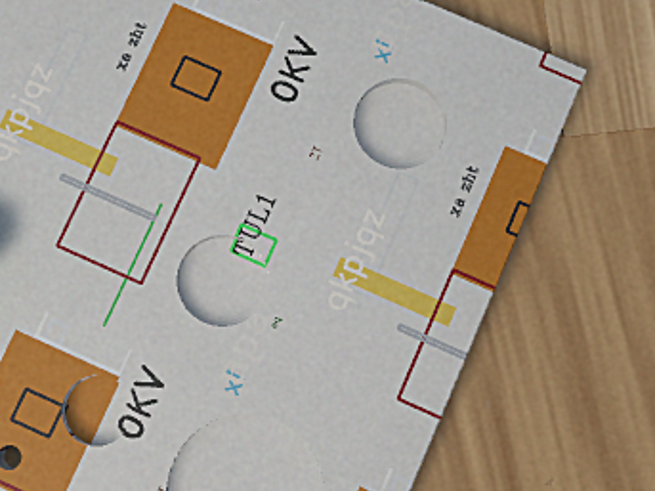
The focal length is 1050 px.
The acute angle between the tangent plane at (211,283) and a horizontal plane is 0 degrees.
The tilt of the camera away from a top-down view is 9 degrees.
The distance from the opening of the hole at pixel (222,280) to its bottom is 0.5 centimetres.
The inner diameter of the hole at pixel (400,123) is 3.0 centimetres.
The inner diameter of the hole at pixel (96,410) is 2.2 centimetres.
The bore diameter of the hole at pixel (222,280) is 2.9 centimetres.
